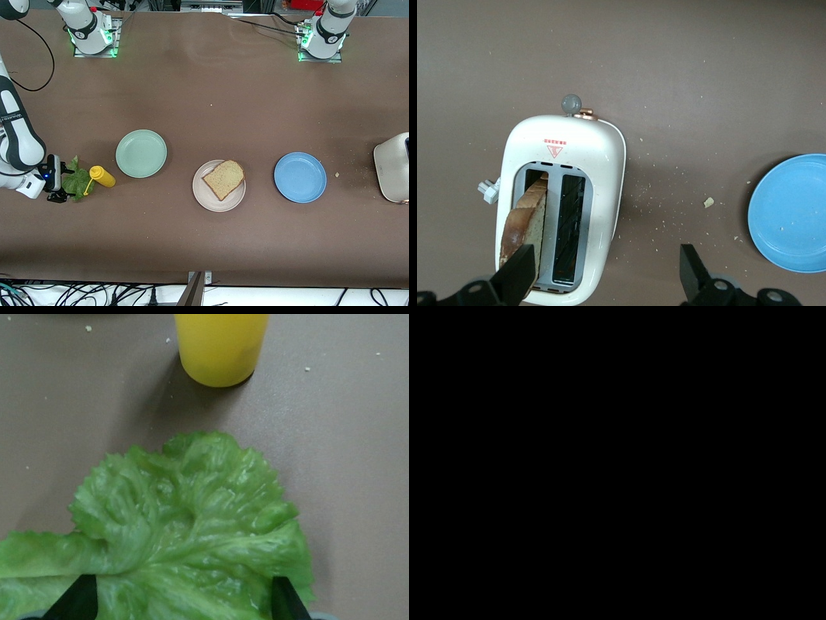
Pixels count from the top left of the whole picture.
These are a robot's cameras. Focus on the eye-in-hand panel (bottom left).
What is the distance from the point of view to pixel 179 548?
0.441 feet

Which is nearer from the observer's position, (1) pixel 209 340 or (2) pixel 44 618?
(2) pixel 44 618

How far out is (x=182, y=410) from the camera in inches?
6.91

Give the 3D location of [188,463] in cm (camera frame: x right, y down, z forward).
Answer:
(-0.8, -0.1, 14.9)

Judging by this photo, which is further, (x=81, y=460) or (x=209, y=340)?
(x=81, y=460)

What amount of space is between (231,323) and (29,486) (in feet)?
0.439

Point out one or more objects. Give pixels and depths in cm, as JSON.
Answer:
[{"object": "green lettuce leaf", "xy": [183, 535], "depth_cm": 13.8}, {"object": "yellow squeeze bottle", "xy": [222, 333], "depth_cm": 13.8}]

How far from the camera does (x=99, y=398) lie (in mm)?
178

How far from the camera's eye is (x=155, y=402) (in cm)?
17.7

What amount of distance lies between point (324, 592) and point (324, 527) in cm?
3.3

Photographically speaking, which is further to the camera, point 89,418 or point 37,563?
point 89,418

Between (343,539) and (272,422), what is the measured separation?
7.5 centimetres

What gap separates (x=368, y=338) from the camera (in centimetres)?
18.9

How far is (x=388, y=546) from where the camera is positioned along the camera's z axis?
153 millimetres

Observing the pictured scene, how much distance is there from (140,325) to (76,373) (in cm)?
5.0

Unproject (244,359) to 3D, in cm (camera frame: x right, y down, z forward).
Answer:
(2.1, -5.7, 16.0)

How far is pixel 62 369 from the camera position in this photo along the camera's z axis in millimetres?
184

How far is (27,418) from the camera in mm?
175
